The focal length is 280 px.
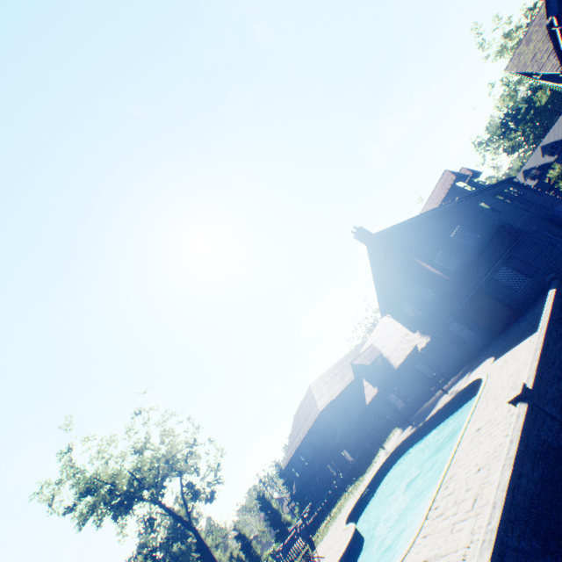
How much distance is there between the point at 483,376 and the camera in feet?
47.2

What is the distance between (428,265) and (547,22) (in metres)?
13.3

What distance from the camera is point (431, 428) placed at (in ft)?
62.0

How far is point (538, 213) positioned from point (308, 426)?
34109 millimetres

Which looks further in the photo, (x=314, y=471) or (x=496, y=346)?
(x=314, y=471)

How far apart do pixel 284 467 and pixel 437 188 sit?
4626 cm

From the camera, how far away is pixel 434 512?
328 inches

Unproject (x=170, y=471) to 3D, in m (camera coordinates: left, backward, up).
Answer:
(14.51, -37.00, -25.03)

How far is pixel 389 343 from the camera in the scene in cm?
2745

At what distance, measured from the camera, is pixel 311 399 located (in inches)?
1598

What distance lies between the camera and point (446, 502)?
8.10 m

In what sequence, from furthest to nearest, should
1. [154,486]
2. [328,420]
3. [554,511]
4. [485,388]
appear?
[328,420] → [154,486] → [485,388] → [554,511]

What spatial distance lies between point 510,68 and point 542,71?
14.1 ft

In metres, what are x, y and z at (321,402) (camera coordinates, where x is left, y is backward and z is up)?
(-5.34, -36.78, -15.92)

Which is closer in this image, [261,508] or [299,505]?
[261,508]

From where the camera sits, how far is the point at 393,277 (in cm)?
2288

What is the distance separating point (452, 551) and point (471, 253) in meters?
17.0

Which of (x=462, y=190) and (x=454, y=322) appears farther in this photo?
(x=462, y=190)

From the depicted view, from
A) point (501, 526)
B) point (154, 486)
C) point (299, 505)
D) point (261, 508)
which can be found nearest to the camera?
point (501, 526)

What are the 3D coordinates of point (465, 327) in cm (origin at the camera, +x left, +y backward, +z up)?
(-1327, -2017, -337)

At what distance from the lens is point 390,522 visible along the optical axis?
742 inches

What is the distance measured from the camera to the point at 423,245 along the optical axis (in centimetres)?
2045

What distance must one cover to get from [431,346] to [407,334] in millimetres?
2570
